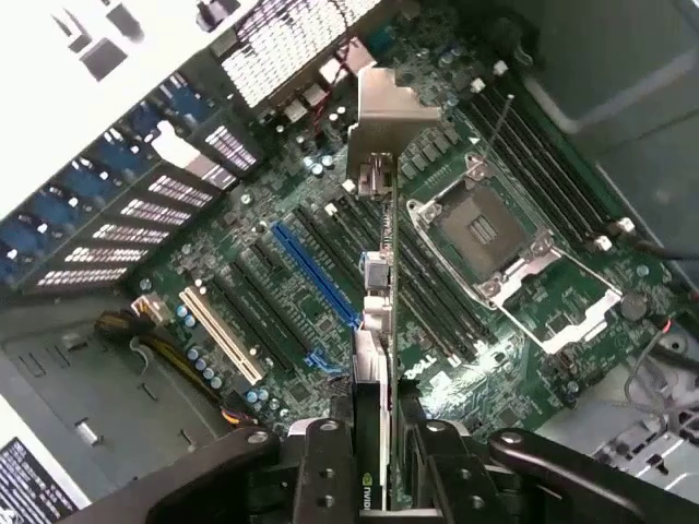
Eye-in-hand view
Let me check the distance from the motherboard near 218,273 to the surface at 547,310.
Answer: I get 9.7 inches.
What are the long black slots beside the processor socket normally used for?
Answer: They hold the computer's RAM modules.
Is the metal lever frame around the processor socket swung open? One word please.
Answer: Yes
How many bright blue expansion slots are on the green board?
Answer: There is one bright blue expansion slot.
